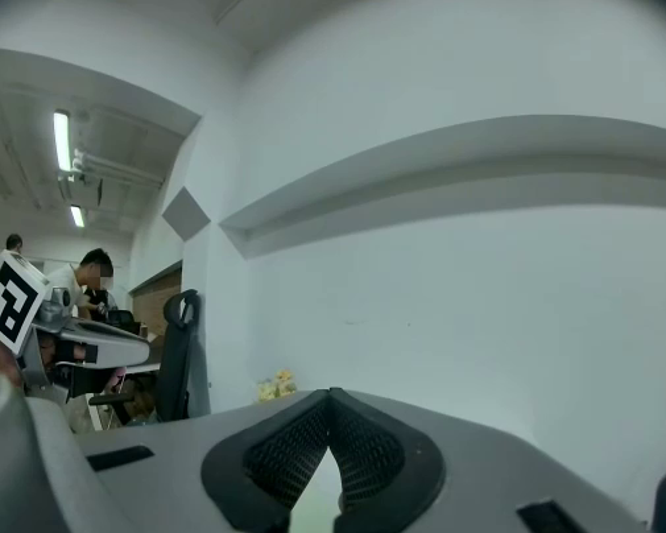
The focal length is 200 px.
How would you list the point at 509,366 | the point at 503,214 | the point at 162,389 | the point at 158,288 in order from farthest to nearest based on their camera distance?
the point at 158,288, the point at 162,389, the point at 503,214, the point at 509,366

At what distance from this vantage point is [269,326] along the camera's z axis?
0.774 metres

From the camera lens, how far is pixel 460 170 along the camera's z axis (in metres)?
0.482

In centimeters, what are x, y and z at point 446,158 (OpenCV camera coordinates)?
(30.0, -29.4, 47.2)

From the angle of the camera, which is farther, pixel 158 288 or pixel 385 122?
pixel 158 288

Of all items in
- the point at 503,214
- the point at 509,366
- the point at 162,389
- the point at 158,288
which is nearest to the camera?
the point at 509,366

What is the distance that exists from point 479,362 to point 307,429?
50.2cm

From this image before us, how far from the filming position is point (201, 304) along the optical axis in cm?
76.5

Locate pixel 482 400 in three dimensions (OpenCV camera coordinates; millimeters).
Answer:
(371, 314, 355)

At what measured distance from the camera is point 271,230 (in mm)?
857

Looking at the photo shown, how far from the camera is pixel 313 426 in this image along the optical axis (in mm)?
78

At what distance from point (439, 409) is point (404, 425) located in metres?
0.521

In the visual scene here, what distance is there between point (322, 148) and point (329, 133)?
0.050m

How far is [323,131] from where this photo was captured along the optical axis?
0.551m

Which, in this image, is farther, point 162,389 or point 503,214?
point 162,389

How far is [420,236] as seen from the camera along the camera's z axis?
20.49 inches

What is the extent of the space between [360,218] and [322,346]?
434 mm

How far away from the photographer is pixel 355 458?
0.221ft

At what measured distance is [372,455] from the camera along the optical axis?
0.059 metres

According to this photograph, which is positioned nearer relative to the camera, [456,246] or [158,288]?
[456,246]

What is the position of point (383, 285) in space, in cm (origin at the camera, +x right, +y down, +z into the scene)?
(14.2, 5.3, 55.3)

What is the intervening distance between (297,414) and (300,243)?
70.3 centimetres

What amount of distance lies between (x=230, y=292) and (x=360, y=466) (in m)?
0.919
